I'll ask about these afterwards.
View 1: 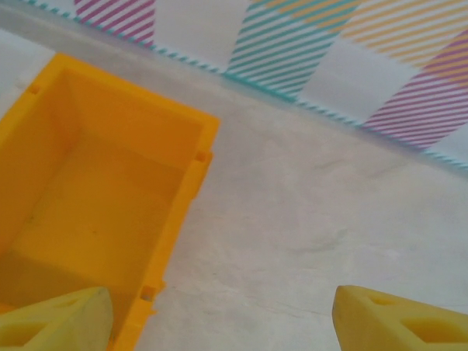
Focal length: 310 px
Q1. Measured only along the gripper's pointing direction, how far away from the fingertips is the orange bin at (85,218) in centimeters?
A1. 14 cm.

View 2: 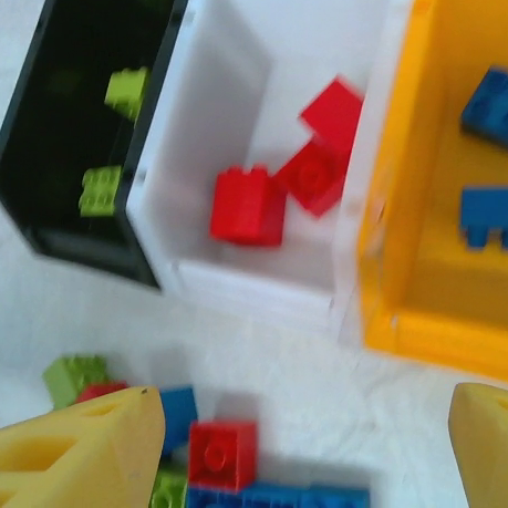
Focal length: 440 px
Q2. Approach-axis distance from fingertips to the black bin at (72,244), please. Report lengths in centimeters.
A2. 18 cm.

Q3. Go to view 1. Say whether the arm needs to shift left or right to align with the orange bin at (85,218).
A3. Left.

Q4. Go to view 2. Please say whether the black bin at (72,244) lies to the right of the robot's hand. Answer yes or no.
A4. No.

